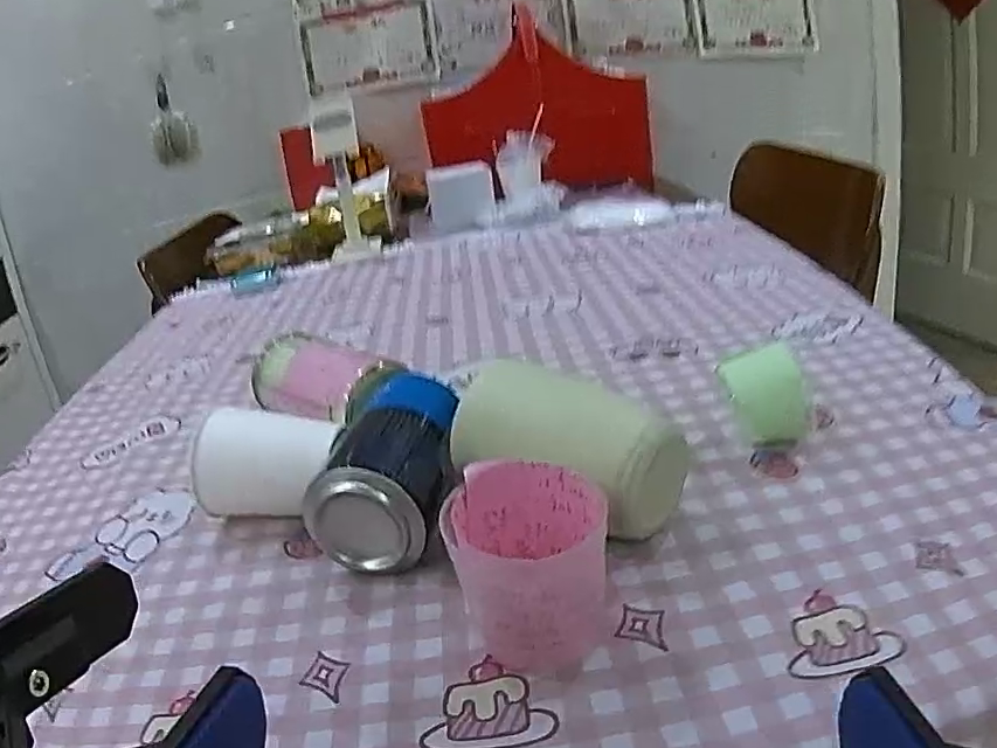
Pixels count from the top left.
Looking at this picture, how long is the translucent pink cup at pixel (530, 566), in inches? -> around 3.5 inches
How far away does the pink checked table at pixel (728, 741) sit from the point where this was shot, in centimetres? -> around 25.5 centimetres
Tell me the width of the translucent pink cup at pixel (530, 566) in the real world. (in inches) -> around 2.3 inches
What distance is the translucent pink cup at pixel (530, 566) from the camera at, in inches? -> around 10.3 inches
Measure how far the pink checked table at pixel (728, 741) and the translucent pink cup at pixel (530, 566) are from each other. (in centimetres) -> around 10.1 centimetres
